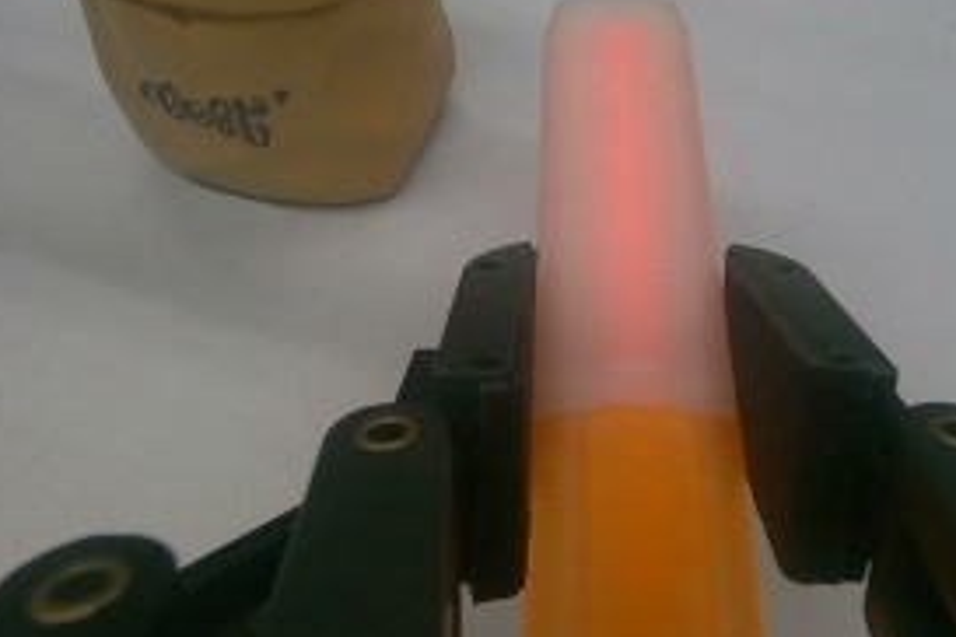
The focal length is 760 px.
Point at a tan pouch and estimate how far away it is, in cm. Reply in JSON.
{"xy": [267, 22], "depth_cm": 15.0}
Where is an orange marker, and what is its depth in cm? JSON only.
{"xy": [639, 596], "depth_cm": 6.8}
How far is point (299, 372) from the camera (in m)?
0.166
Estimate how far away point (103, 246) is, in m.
0.186
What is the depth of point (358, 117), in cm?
17.2
